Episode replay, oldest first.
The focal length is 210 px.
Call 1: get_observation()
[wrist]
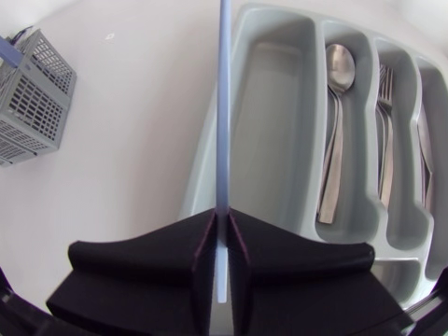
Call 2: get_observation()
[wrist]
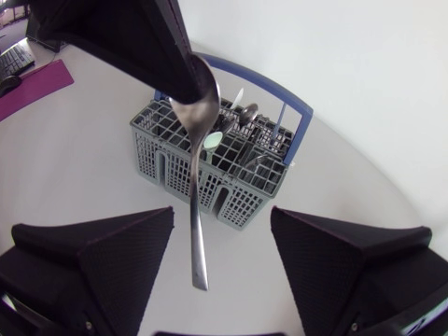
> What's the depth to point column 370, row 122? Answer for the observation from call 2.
Point column 370, row 122 sits 53.1 cm from the camera.
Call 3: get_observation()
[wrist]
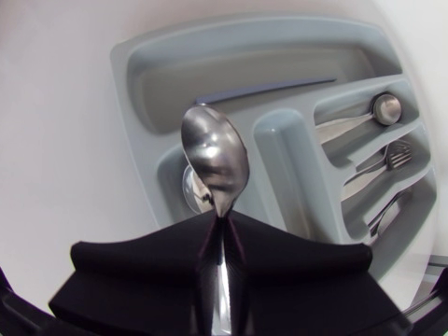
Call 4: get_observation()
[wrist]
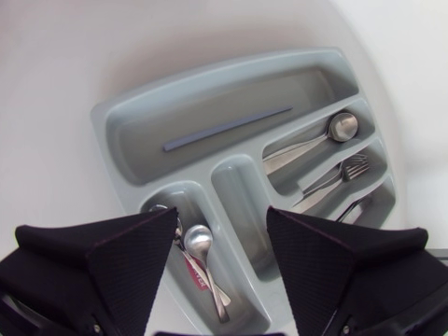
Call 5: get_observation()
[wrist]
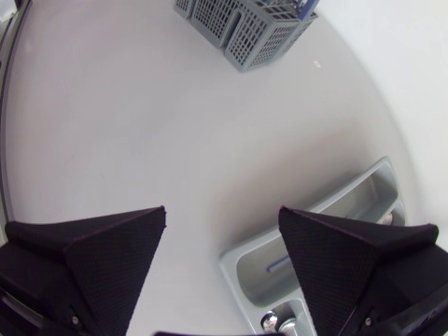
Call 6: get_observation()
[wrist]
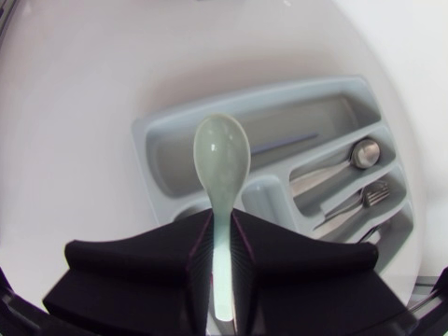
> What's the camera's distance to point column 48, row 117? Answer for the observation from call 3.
The range from the camera to point column 48, row 117 is 13.3 cm.
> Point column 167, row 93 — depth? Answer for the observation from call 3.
Point column 167, row 93 appears at a camera distance of 16.2 cm.
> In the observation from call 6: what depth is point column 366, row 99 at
The camera's distance to point column 366, row 99 comes out to 28.0 cm.
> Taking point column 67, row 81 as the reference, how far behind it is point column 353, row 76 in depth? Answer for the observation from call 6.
The difference in camera distance, point column 353, row 76 minus point column 67, row 81, is 6.4 cm.
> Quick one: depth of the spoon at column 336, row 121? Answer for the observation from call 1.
The camera's distance to the spoon at column 336, row 121 comes out to 19.1 cm.
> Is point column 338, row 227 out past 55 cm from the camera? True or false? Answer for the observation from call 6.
false
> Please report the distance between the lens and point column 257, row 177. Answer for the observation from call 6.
From the lens, point column 257, row 177 is about 19.4 cm away.
